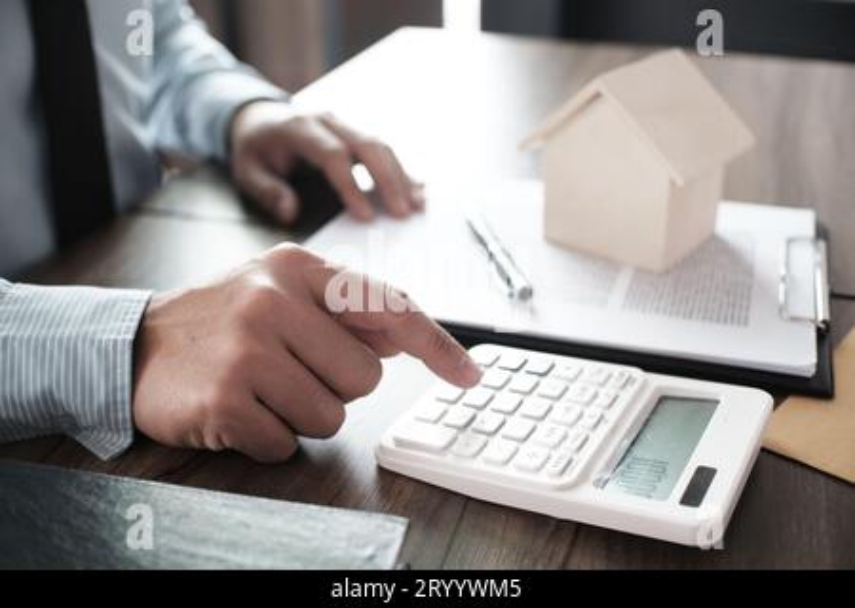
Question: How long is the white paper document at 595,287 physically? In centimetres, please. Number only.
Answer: 26.2

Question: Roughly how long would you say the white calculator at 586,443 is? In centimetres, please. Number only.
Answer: 15.5

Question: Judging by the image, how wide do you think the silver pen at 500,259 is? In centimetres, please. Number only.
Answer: 1.0

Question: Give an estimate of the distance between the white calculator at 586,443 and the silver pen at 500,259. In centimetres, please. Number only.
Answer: 19.1

